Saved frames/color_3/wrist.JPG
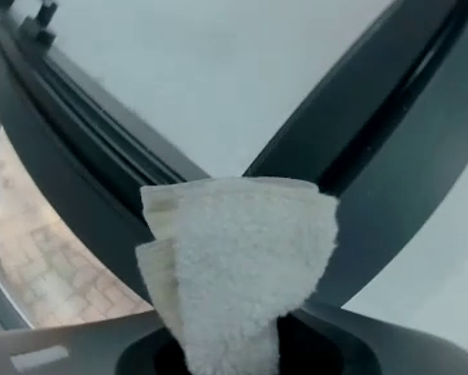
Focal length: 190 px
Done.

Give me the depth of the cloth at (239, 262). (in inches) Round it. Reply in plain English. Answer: Estimated at 3 inches.
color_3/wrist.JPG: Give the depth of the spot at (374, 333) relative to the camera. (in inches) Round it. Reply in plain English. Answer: The depth is 2 inches.
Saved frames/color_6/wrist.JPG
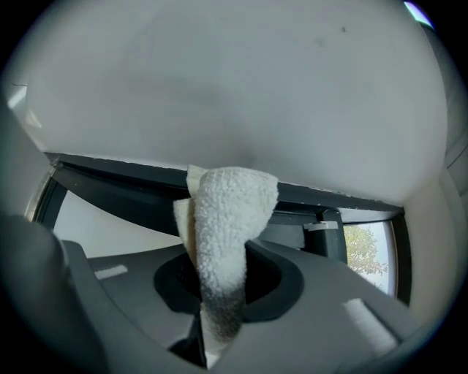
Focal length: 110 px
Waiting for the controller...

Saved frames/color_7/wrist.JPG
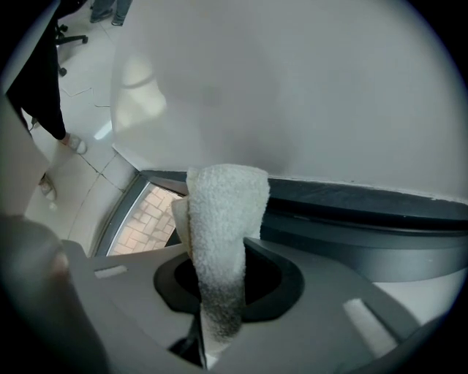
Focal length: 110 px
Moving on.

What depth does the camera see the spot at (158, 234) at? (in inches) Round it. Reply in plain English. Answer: Roughly 37 inches from the viewpoint.
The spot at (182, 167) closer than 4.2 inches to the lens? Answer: no
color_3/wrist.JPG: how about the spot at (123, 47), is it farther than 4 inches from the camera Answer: yes
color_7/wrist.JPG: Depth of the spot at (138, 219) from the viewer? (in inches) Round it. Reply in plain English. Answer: Roughly 30 inches from the viewpoint.
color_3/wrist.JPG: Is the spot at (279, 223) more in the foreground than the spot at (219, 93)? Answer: yes
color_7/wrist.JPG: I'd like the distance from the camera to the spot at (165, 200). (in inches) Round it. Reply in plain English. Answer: Around 38 inches.
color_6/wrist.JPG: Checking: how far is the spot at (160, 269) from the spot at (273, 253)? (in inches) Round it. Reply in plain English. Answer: That's roughly 3 inches.
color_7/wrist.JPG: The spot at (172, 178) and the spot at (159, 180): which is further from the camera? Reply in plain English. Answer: The spot at (159, 180) is deeper.
